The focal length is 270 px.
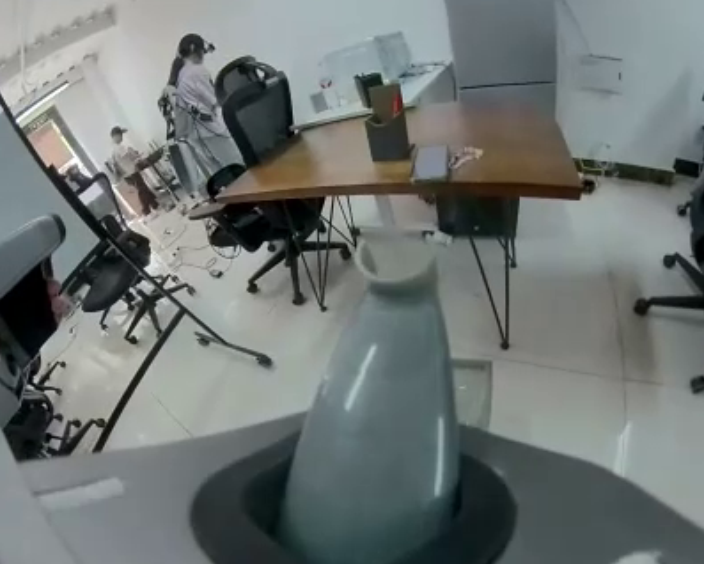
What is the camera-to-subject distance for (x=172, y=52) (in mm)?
2036

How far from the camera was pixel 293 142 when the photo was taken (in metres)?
0.990

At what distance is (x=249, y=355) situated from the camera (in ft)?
4.297

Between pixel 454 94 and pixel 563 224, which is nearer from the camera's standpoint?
pixel 563 224

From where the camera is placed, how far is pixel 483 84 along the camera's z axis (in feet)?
3.549

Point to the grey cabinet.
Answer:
(506, 15)

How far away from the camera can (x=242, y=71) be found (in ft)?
2.768

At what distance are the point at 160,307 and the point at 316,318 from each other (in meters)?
1.449

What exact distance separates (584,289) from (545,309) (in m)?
0.233

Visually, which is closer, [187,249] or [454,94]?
[454,94]

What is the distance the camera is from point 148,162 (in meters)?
3.227

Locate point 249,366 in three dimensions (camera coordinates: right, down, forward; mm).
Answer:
(-511, 418, 1263)

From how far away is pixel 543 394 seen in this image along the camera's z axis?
0.780m

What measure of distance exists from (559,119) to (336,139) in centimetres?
156.4

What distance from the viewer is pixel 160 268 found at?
2.237m

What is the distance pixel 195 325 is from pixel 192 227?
154.9 centimetres

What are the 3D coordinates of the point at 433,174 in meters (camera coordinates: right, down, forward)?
(0.157, -0.208, 0.481)

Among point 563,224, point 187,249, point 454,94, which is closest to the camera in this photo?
point 563,224
